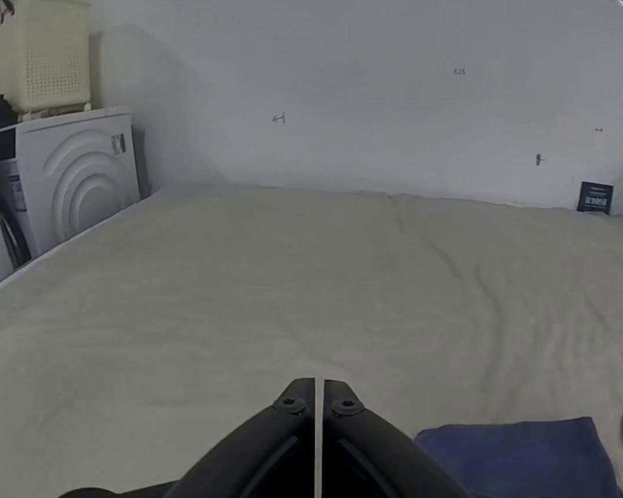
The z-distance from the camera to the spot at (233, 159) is 1.271m.
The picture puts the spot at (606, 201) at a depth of 1.005m.
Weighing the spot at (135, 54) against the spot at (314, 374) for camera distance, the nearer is the spot at (314, 374).
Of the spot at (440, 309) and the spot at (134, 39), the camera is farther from the spot at (134, 39).
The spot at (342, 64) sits 1.048m from the camera.
